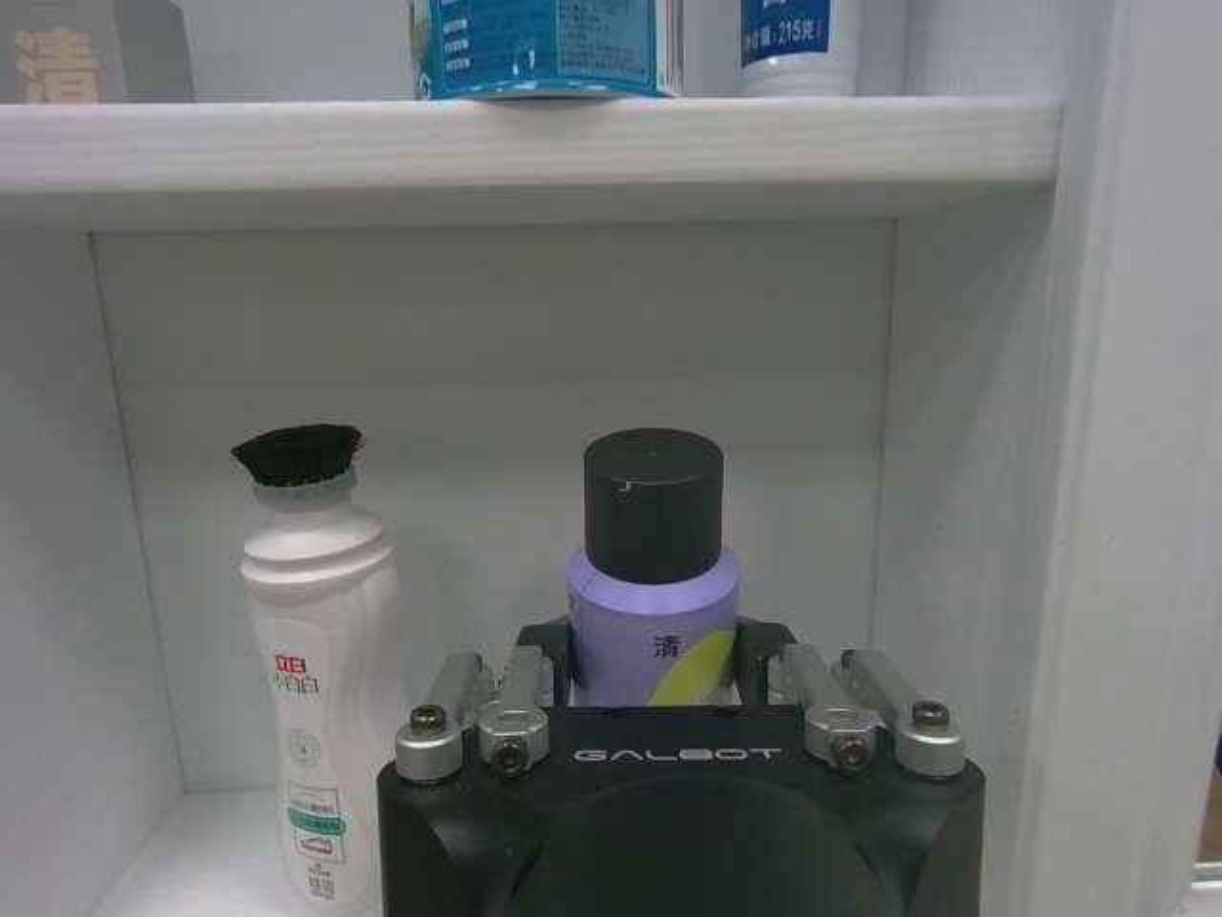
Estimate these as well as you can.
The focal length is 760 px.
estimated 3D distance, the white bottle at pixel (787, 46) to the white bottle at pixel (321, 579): 7.8 inches
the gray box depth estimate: 6.9 inches
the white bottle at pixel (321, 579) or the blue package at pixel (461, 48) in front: The blue package
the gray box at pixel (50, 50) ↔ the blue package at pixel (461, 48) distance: 4.0 inches
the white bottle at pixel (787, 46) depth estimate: 8.4 inches
